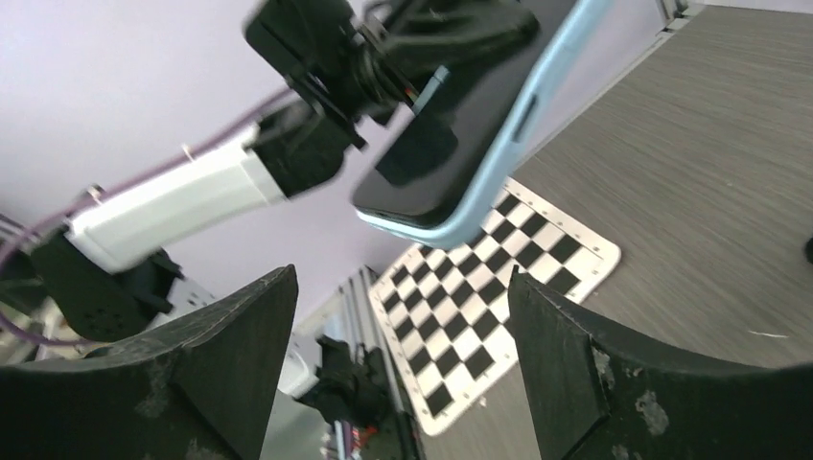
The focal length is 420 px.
> In this photo, is the blue phone case @ (x=455, y=232) on the left or the right side of the gripper?
right
> Robot gripper question: is the dark phone @ (x=416, y=200) more than 1cm from the fingertips in a straight line?
yes
